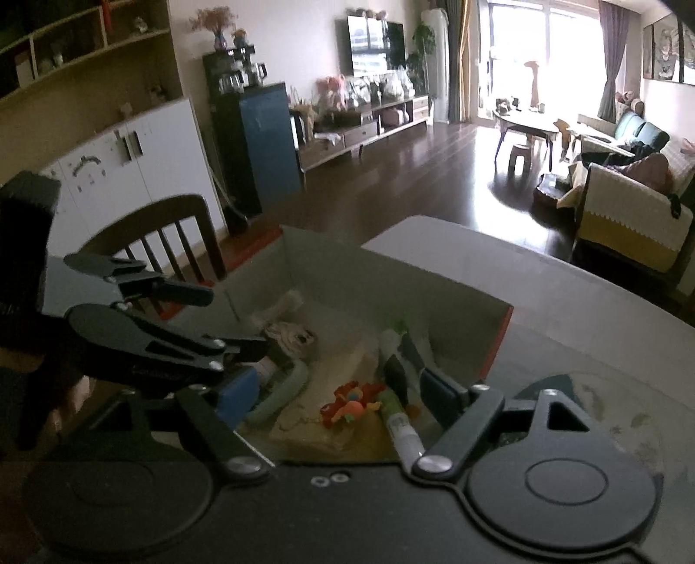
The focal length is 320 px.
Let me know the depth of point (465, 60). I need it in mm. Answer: Roughly 3308 millimetres.
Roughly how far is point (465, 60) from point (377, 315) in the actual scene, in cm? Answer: Best guess: 471.4 centimetres.
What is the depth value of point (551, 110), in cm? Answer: Roughly 303.2 centimetres from the viewpoint.
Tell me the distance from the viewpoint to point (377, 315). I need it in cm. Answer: 37.1 centimetres.
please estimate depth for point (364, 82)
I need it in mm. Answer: Its depth is about 2816 millimetres.
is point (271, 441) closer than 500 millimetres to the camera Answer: yes
